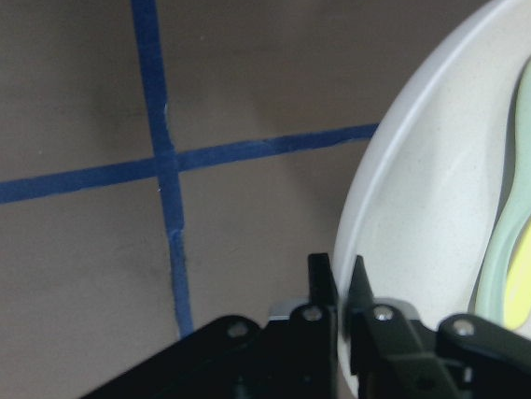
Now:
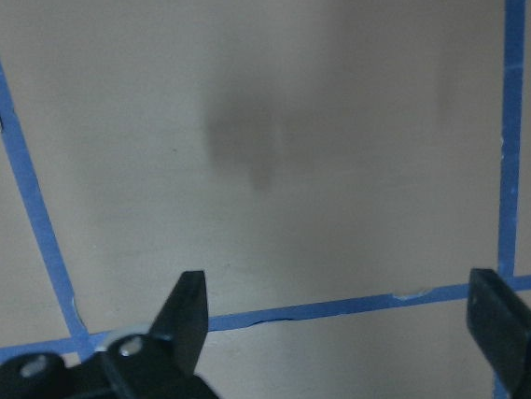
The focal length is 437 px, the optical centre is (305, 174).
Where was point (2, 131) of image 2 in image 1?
out of view
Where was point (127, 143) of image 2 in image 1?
out of view
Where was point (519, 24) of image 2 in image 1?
out of view
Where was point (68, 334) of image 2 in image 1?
[149, 155]
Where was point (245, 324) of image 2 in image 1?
[328, 145]
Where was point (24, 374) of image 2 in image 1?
on the gripper
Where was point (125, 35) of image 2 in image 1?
out of view
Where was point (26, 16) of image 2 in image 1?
out of view
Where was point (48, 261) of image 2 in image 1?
[142, 59]
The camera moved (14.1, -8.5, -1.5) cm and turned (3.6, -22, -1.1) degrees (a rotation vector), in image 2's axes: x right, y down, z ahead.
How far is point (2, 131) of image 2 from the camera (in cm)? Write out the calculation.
Match in image 1: out of view, so can't triangulate
Depth ≈ 20.6 cm
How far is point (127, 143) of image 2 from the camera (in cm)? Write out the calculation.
Match in image 1: out of view, so can't triangulate
Depth ≈ 21.1 cm
